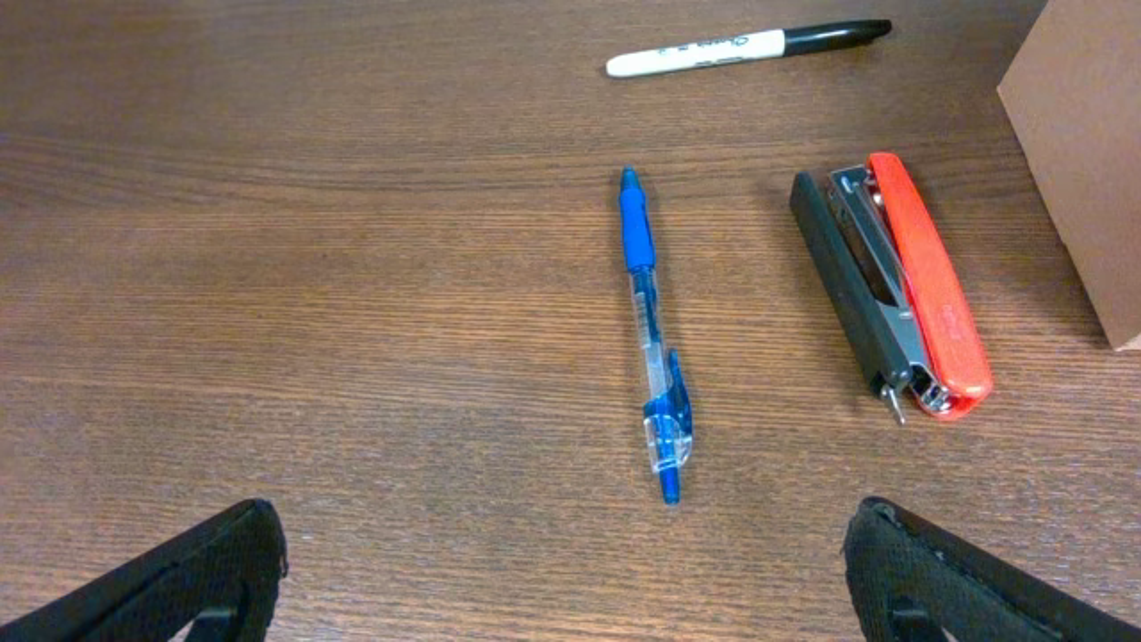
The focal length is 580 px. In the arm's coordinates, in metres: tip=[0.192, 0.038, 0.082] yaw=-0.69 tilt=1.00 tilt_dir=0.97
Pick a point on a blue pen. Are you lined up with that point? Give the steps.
Blue pen: at (667, 419)
Going straight down, the gripper lands at: (613, 592)
Error right in the image ≈ 0.020 m
Error up in the image ≈ 0.051 m
Image right, in the arm's axes = (cos(yaw), sin(yaw)) = (cos(-0.69), sin(-0.69)) = (0.771, -0.637)
Image up, in the arm's axes = (-sin(yaw), cos(yaw)) = (0.637, 0.771)
Move = error right · image right + error up · image up = 0.020 · (0.771, -0.637) + 0.051 · (0.637, 0.771) = (0.048, 0.027) m
New position = tip + move = (0.192, 0.038) + (0.048, 0.027) = (0.240, 0.065) m
Distance to move = √(0.048² + 0.027²) = 0.055 m
Lined up (within 0.02 m)? 0.055 ≥ 0.02, so no
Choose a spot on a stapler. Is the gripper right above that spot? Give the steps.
Stapler: at (878, 250)
Going straight down, the gripper lands at: (613, 592)
Error right in the image ≈ 0.098 m
Error up in the image ≈ 0.106 m
Image right, in the arm's axes = (cos(yaw), sin(yaw)) = (cos(-0.69), sin(-0.69)) = (0.771, -0.637)
Image up, in the arm's axes = (-sin(yaw), cos(yaw)) = (0.637, 0.771)
Move = error right · image right + error up · image up = 0.098 · (0.771, -0.637) + 0.106 · (0.637, 0.771) = (0.143, 0.019) m
New position = tip + move = (0.192, 0.038) + (0.143, 0.019) = (0.335, 0.057) m
Distance to move = √(0.143² + 0.019²) = 0.144 m
Lined up (within 0.02 m)? 0.144 ≥ 0.02, so no
